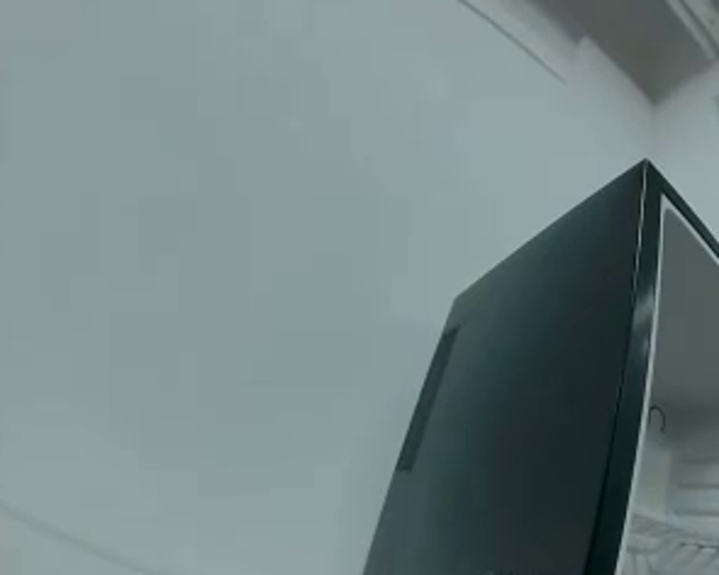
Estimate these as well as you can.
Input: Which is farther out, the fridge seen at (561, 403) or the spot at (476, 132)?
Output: spot at (476, 132)
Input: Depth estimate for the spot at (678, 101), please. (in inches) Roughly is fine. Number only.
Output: 42
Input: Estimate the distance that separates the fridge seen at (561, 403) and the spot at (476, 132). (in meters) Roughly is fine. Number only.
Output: 0.72
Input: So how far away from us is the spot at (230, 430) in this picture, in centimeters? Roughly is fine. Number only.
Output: 45
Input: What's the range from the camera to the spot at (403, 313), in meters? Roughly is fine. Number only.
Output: 0.56
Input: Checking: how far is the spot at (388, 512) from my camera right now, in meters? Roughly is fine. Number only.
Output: 0.38
